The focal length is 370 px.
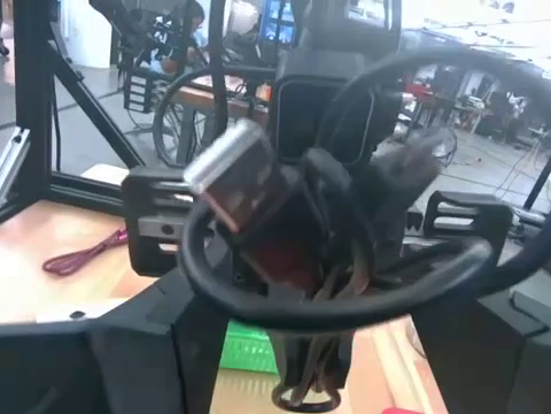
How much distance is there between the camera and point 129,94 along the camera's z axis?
74.75 inches

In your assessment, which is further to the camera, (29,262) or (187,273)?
(29,262)

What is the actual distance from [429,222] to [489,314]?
12.2 centimetres

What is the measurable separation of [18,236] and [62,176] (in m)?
0.15

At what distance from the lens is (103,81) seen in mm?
3903

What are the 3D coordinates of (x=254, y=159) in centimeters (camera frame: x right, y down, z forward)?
(-0.5, -1.1, 8.2)

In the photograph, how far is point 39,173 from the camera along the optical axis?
58.1 centimetres

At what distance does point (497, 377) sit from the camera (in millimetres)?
64

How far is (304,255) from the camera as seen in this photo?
9.3 centimetres

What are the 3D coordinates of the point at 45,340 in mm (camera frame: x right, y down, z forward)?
(-22, 13, 37)

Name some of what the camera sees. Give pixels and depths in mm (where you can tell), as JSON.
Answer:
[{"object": "silver plug", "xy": [233, 173], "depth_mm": 81}, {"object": "coiled black cable", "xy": [387, 230]}]

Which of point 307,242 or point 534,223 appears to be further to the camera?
point 534,223

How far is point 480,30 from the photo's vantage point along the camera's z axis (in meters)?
3.88

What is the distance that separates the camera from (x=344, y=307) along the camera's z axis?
0.223ft

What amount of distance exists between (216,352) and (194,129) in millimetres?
1884

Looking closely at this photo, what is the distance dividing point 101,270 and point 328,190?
463 millimetres

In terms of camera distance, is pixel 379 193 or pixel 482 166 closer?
pixel 379 193

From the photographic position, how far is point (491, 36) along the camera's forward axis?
3.89 m
